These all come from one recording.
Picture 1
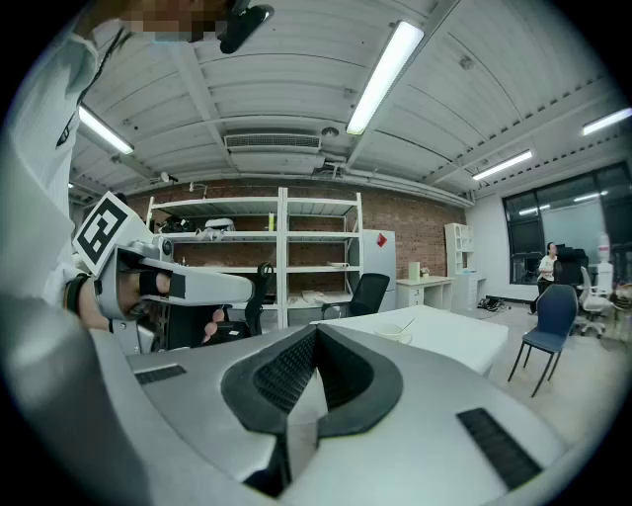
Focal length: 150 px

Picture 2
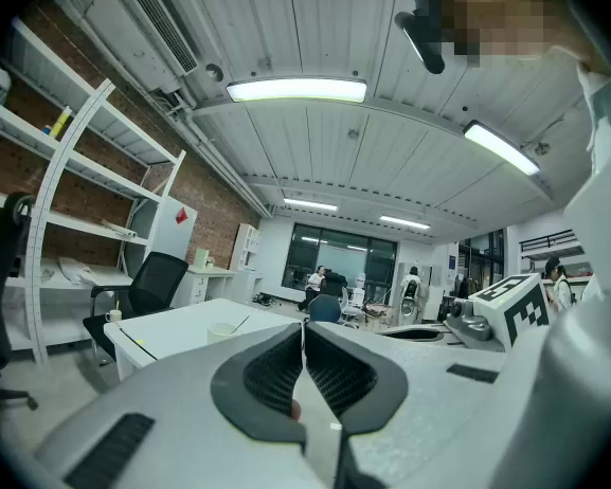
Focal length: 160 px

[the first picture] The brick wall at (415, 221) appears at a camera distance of 2.8 m.
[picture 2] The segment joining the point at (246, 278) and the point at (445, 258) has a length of 6.1 m.
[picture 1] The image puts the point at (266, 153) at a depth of 1.8 m.
